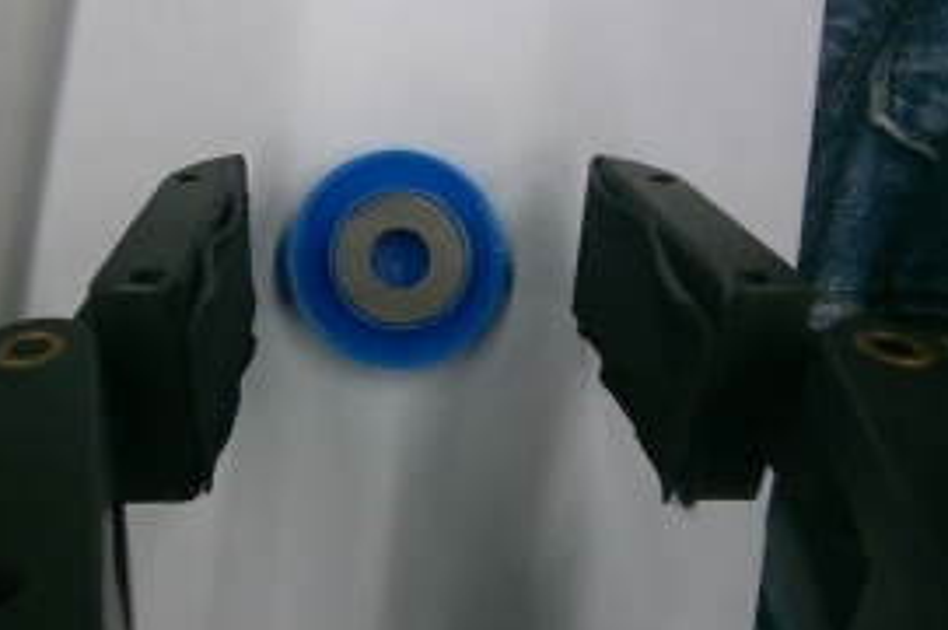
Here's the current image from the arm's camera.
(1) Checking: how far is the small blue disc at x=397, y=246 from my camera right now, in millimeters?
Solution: 105
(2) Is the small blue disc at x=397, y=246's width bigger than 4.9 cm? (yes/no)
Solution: No
